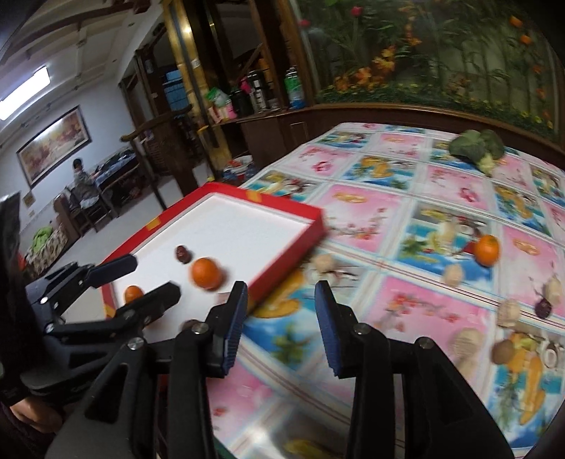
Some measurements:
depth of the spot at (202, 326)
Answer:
78mm
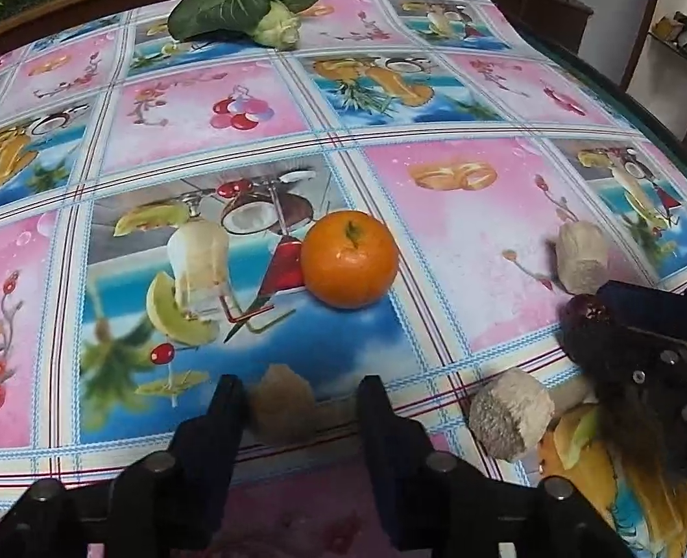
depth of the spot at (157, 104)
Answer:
239mm
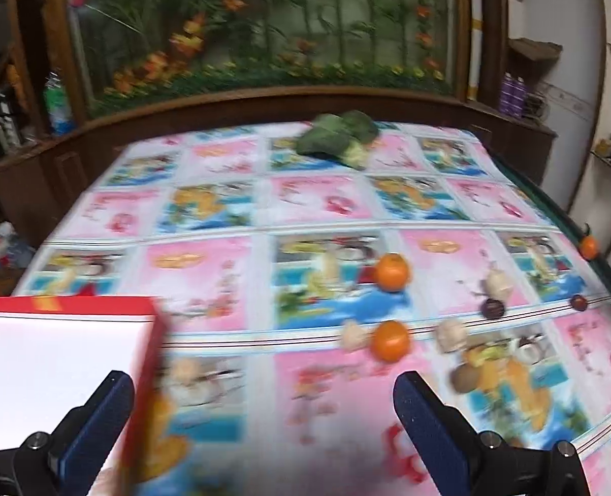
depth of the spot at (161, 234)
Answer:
345mm
